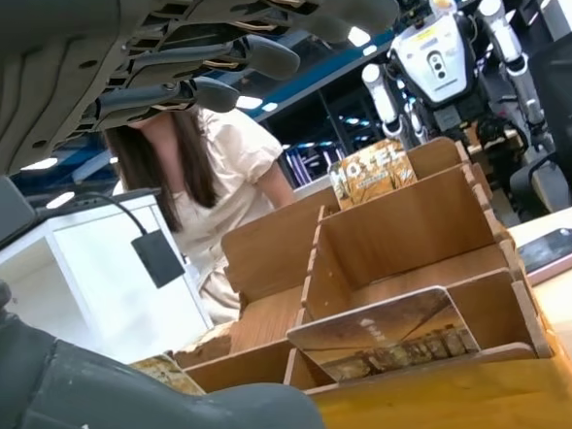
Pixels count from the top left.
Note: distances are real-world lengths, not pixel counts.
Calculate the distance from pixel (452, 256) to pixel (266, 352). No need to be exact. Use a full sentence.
The segment joining pixel (452, 256) and pixel (266, 352) has a length of 12 centimetres.
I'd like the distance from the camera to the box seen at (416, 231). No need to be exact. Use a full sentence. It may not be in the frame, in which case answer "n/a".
Relative to the camera, the box seen at (416, 231) sits at a depth of 24 centimetres.
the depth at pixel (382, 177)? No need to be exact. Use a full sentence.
From where the picture was taken, pixel (382, 177) is about 26 centimetres away.
